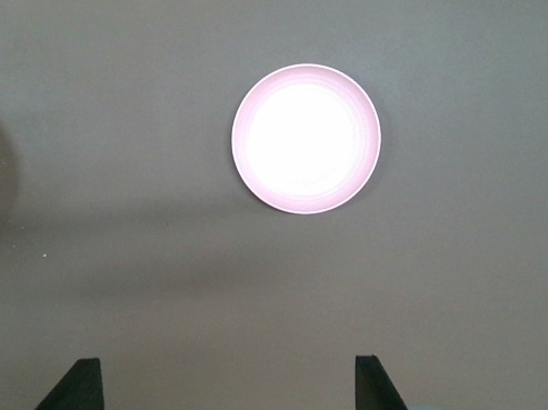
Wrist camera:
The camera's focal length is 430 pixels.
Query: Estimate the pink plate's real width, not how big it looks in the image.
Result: 19.7cm
